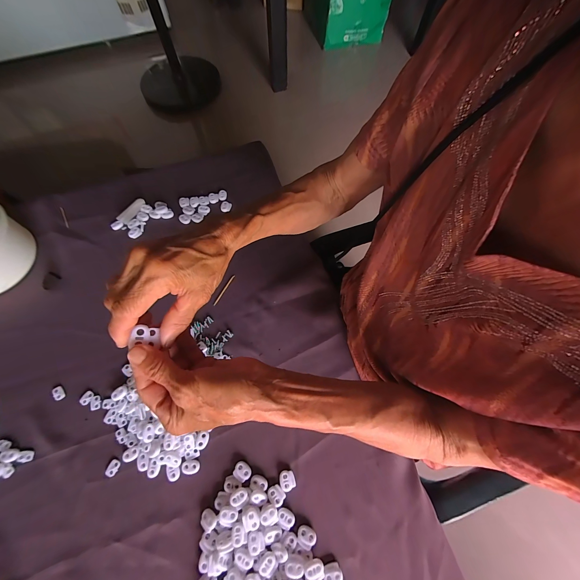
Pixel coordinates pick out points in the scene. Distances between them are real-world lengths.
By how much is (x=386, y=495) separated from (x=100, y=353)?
0.450 m

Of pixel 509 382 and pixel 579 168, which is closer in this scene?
pixel 579 168

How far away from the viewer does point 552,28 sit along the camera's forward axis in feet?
0.452

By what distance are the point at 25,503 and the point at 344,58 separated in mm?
2122

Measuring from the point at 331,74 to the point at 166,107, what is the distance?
3.128 feet

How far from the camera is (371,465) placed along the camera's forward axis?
34.1cm

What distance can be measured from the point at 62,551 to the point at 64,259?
406mm

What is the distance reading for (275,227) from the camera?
0.296 metres

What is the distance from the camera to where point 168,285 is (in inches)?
7.52

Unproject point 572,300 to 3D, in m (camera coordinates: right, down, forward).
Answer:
(0.153, 0.006, 0.138)

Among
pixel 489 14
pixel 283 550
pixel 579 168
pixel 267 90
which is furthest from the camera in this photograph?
pixel 267 90

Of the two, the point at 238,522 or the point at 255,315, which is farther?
the point at 255,315

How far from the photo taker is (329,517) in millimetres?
314

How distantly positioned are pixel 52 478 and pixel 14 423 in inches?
3.91

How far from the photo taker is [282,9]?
1142mm

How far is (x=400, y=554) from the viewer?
302mm

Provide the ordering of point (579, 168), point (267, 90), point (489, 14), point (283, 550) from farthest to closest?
point (267, 90) > point (283, 550) > point (489, 14) > point (579, 168)

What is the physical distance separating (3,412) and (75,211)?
343 millimetres

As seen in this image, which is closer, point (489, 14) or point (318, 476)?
point (489, 14)

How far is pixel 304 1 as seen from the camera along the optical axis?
148.6cm

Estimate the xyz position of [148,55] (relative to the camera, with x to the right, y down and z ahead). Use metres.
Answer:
(-0.835, -1.386, 1.502)

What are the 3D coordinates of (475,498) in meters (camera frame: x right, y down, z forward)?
(0.244, 0.275, 0.336)

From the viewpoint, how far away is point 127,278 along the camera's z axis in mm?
191
